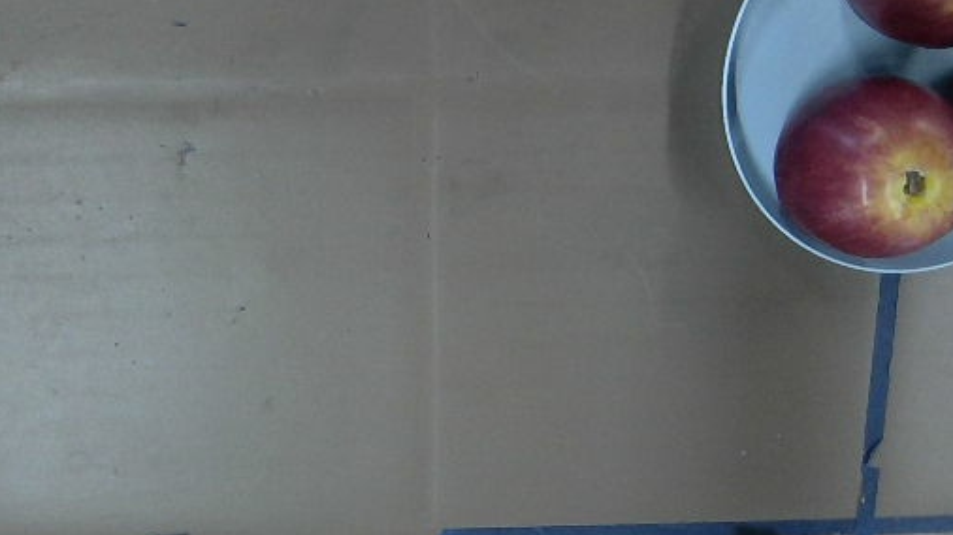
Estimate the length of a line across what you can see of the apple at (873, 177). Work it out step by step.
Physical size ≈ 7.6 cm
Endpoints: (835, 247), (922, 89)
Size in the image = √((922 − 835)² + (247 − 89)²) = 180 px
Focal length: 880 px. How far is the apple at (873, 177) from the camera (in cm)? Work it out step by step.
Distance from the camera = focal length × physical size / size in the image = 880 × 7.6 / 180 = 37.2 cm
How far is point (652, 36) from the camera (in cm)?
42.1
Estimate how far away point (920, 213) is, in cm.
36.4
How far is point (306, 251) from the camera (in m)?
0.44
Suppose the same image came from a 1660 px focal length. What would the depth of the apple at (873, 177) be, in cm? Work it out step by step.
Distance from the camera = focal length × physical size / size in the image = 1660 × 7.6 / 180 = 70.1 cm
